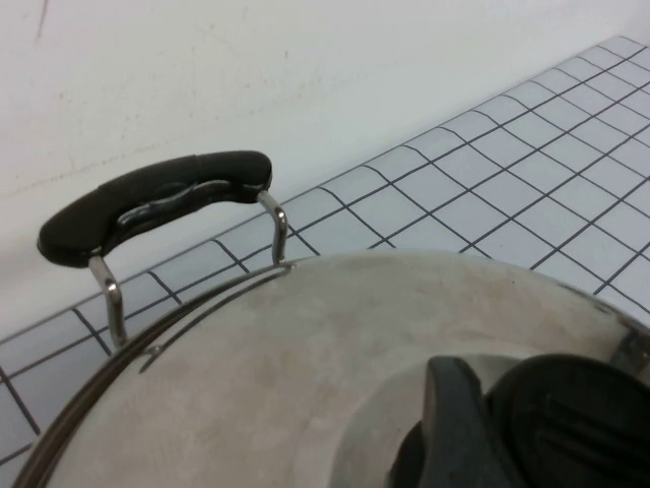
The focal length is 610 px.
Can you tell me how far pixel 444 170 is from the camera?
512 millimetres

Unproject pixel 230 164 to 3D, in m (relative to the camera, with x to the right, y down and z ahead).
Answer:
(-0.034, -0.033, 0.232)

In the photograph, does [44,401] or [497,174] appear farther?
[497,174]

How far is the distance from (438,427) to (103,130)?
28.5 cm

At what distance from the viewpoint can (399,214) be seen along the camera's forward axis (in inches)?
18.16

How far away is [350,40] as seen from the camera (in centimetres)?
42.0

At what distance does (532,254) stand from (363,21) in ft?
0.662

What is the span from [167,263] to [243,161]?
0.552 feet

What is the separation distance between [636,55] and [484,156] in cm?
35.5

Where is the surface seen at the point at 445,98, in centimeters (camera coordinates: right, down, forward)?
(11.0, -13.6, 54.4)

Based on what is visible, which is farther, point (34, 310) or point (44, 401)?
point (34, 310)

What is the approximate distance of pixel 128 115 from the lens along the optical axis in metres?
0.329

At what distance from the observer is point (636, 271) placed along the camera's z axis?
441mm

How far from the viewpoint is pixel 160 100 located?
1.111 ft

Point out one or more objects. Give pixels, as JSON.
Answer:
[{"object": "lid", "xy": [305, 366]}]

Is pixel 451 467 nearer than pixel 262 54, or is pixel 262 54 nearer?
pixel 451 467

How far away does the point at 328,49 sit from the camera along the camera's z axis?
40.9 centimetres

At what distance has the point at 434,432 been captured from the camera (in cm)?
8.5
